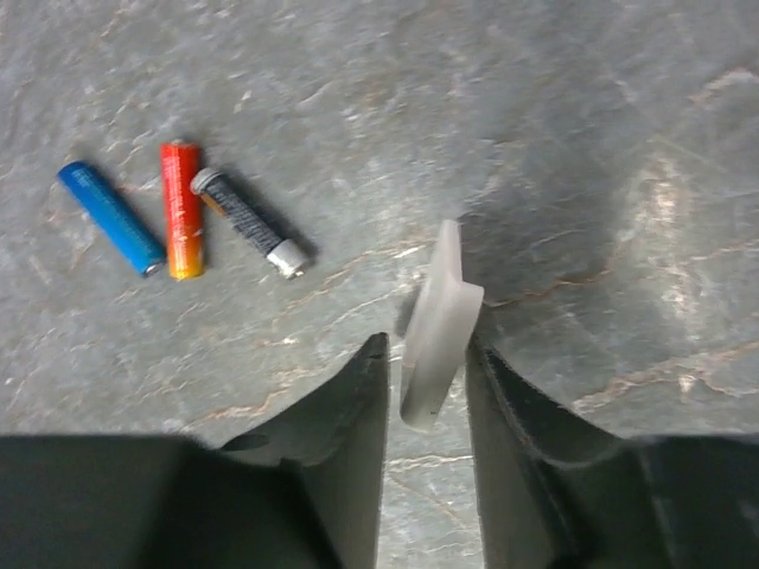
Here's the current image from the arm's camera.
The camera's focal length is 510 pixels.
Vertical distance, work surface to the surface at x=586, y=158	0 mm
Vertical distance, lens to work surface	142 mm
